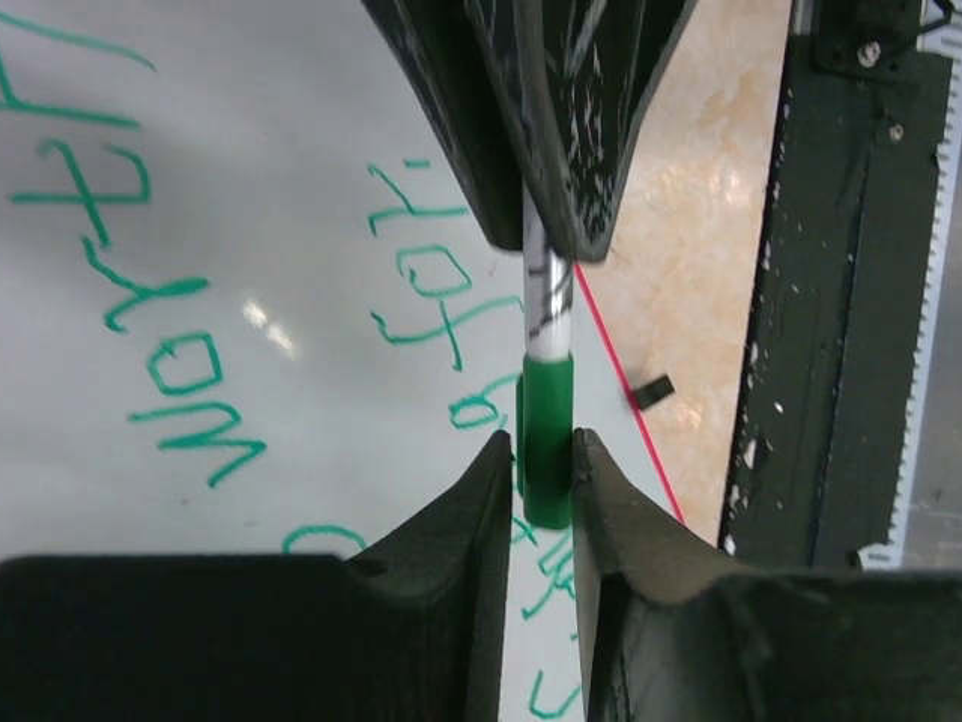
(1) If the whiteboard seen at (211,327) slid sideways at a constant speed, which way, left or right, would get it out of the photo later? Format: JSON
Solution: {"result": "right"}
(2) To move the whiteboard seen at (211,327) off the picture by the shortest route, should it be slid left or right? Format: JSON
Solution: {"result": "left"}
